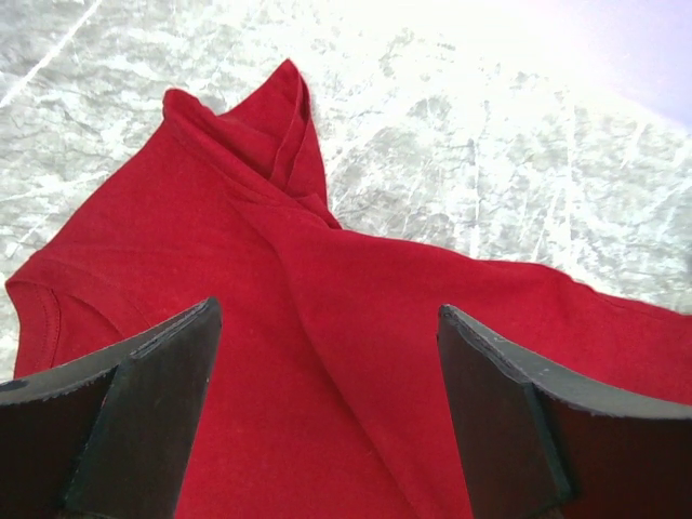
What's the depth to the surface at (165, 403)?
About 10.5 centimeters

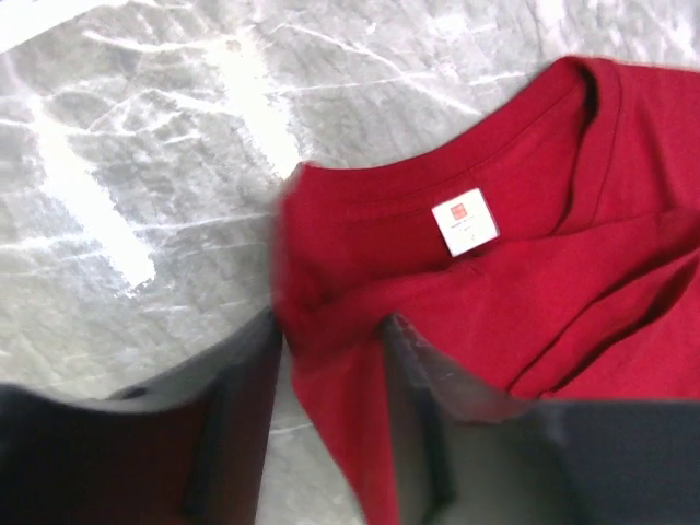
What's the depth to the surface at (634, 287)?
About 23.5 centimeters

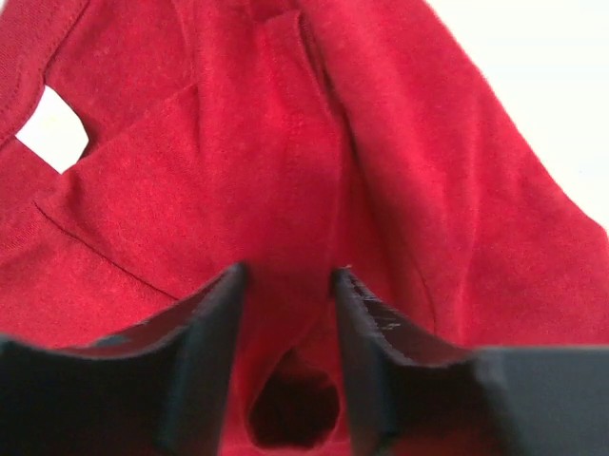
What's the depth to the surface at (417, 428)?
About 4.6 centimeters

